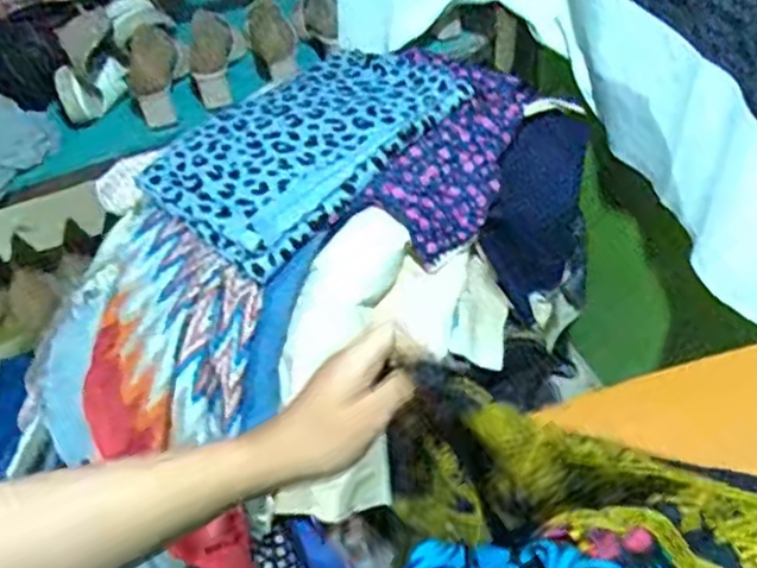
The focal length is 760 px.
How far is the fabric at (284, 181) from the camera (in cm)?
95.8
